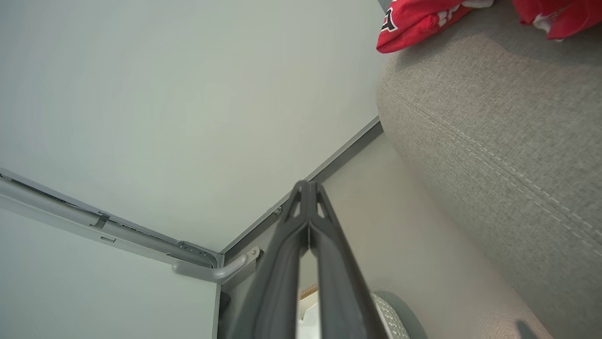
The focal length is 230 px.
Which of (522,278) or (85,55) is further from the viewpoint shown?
(85,55)

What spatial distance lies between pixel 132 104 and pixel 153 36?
0.171 metres

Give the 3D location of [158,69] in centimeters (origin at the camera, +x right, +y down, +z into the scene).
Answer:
(-32.5, -22.8, 52.0)

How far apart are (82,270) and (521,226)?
828 millimetres

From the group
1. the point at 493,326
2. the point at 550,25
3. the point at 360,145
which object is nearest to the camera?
the point at 550,25

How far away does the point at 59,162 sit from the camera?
0.587 metres

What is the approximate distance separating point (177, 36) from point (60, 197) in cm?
59.7

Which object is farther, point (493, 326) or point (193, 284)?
point (193, 284)

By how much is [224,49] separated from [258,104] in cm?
15.0

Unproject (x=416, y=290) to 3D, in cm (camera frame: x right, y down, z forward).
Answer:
(23.1, 24.2, 45.1)

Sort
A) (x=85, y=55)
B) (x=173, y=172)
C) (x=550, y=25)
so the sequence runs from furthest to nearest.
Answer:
(x=173, y=172), (x=85, y=55), (x=550, y=25)

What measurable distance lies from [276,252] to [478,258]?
0.493m

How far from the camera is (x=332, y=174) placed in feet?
2.695

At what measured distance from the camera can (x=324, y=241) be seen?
0.239 ft

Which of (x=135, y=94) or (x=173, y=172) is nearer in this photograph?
(x=135, y=94)

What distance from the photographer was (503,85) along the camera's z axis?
0.585ft

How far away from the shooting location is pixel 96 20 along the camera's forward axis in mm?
442

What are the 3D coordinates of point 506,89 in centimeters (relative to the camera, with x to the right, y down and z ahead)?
(16.3, -6.2, 17.5)

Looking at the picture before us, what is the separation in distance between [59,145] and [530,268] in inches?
35.28

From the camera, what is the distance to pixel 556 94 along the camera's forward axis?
14.5 centimetres

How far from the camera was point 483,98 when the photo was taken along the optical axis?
190 millimetres

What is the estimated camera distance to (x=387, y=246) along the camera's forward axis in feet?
1.770

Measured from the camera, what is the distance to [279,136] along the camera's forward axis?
675 mm
